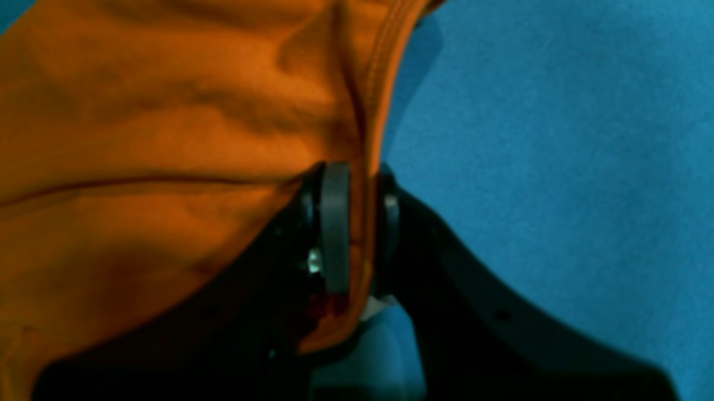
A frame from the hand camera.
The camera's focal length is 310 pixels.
How far apart, point to point, are pixel (x=401, y=107) and pixel (x=67, y=331)? In inches, please. Answer: 6.3
How far does pixel (x=550, y=195) lie from the point of view of this shot? In inches, please. Answer: 5.0
What's the distance from my viewpoint to pixel (x=183, y=30)? In inches, please. Answer: 4.5
